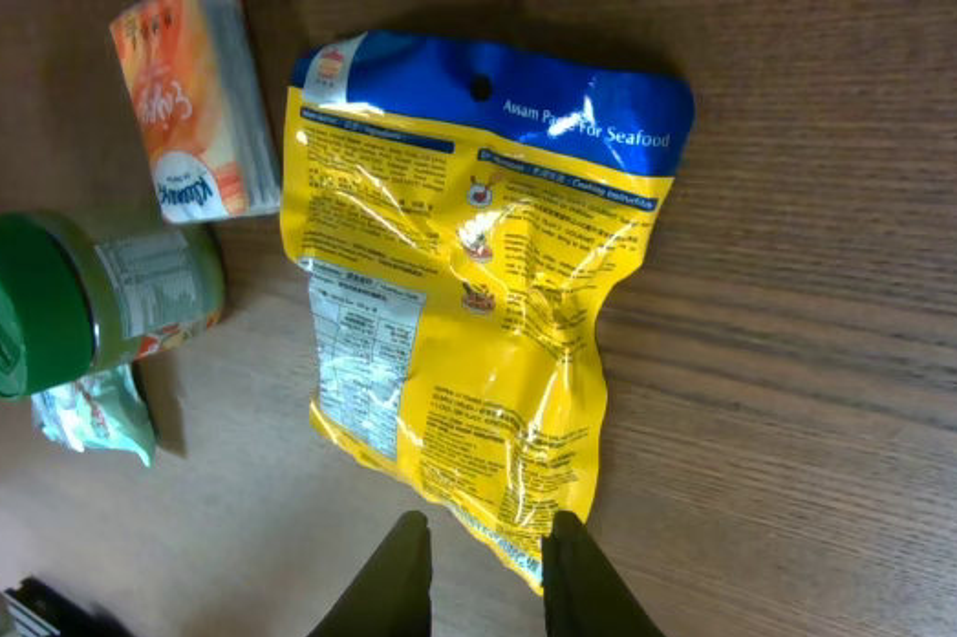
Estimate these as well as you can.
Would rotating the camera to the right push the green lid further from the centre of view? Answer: yes
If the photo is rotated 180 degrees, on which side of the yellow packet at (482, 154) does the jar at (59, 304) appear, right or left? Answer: right
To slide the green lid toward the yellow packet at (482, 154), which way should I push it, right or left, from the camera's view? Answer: right
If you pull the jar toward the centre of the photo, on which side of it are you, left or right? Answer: right
